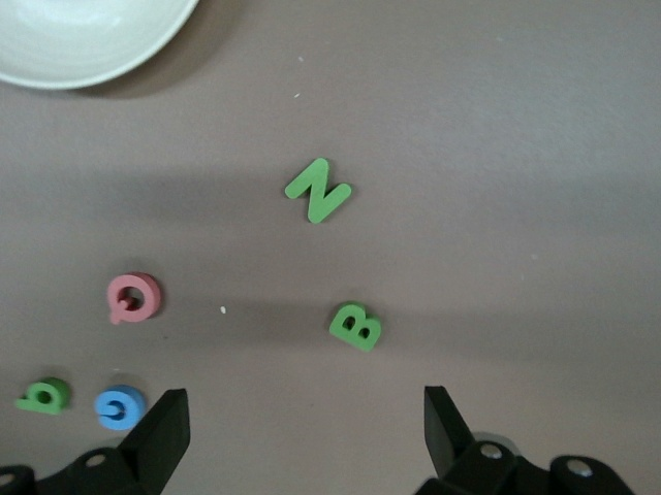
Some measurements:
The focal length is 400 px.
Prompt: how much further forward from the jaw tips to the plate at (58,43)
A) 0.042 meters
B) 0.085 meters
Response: B

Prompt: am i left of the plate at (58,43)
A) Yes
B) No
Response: B

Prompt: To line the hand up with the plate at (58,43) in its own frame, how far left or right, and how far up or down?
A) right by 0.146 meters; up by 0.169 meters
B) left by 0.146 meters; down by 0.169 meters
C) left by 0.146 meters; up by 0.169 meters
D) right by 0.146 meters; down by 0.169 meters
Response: C

